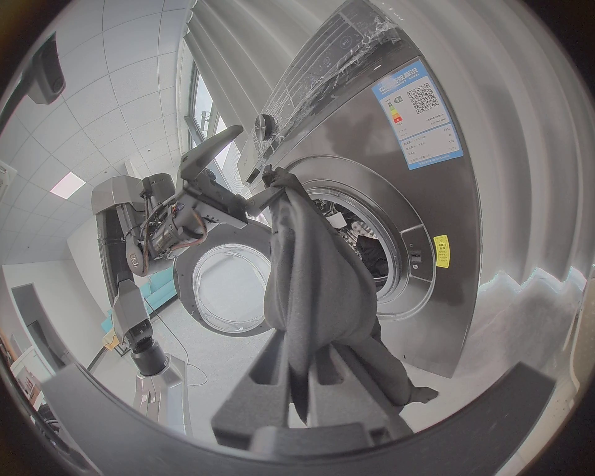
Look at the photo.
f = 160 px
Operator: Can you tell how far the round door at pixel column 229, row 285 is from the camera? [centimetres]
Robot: 50.4 centimetres
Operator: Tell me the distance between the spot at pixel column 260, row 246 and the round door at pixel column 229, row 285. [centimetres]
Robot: 17.4 centimetres
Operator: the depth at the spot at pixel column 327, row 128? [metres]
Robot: 0.212 metres
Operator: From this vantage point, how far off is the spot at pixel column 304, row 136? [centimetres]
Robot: 25.1 centimetres
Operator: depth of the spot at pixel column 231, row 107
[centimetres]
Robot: 90.2 centimetres
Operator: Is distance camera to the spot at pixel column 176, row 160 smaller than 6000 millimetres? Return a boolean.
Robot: true
